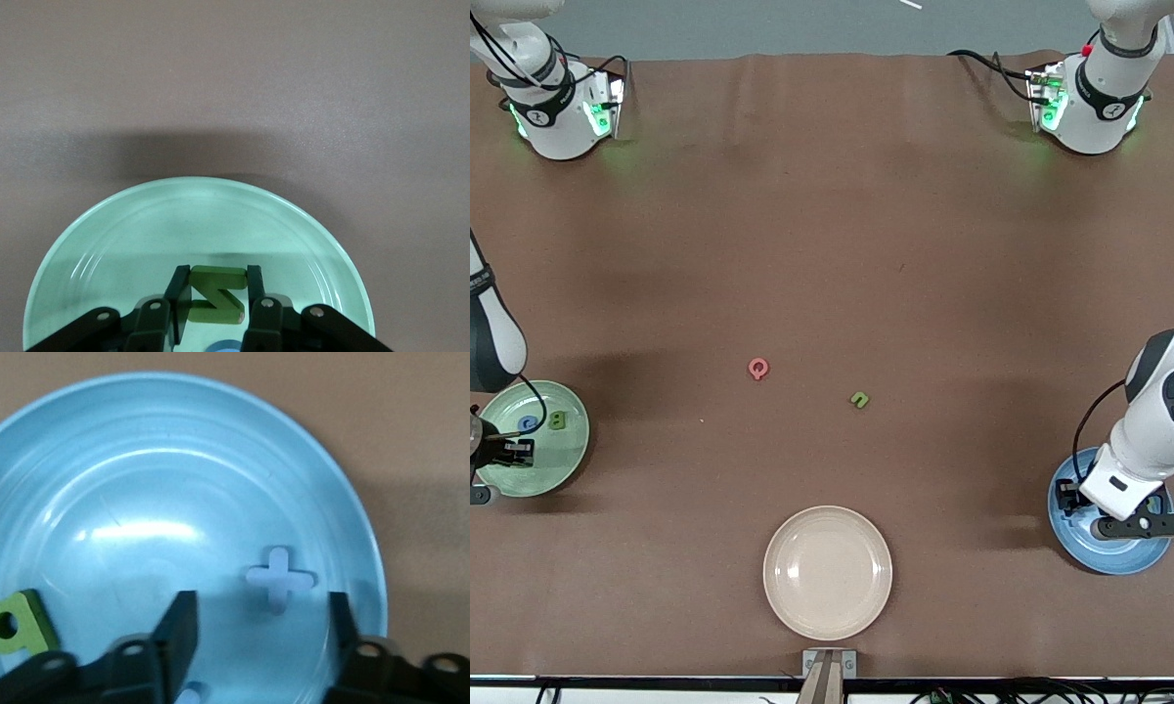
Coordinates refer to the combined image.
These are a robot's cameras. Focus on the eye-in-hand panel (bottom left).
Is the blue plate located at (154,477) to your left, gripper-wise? yep
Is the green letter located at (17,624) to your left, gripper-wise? yep
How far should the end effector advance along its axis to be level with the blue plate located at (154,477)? 3.8 cm
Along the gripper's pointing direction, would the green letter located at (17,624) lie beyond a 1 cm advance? yep
